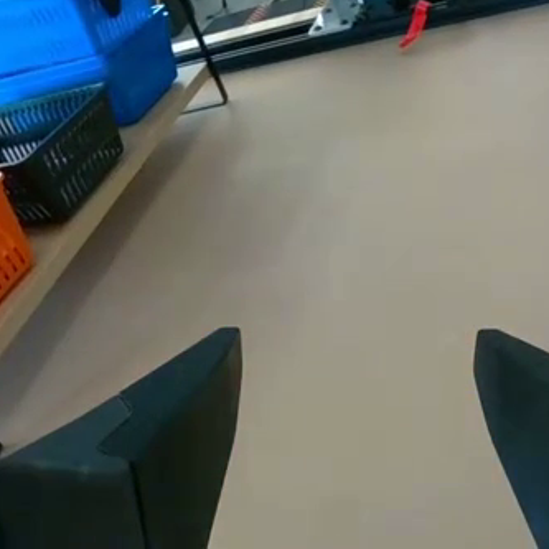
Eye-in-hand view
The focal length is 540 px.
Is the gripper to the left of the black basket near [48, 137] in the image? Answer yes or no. No
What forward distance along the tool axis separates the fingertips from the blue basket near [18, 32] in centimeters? The blue basket near [18, 32] is 33.9 cm ahead.
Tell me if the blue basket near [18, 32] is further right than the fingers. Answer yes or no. No
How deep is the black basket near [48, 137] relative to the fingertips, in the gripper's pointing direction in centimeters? The black basket near [48, 137] is 25.3 cm ahead.
